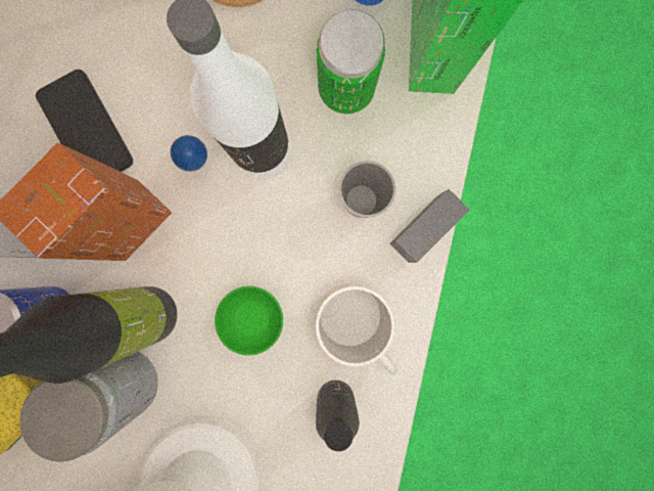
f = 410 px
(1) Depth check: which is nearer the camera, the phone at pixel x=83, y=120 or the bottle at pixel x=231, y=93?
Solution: the bottle
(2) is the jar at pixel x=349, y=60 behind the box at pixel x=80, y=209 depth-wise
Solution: yes
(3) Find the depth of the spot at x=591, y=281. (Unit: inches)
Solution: about 50.8 inches
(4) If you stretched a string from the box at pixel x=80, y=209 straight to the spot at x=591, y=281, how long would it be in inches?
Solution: about 55.1 inches
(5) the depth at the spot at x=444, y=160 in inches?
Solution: about 22.1 inches
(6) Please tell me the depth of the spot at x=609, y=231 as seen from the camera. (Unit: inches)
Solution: about 51.2 inches
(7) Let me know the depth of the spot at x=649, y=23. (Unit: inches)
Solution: about 52.6 inches
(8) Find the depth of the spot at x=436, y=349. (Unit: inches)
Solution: about 50.4 inches
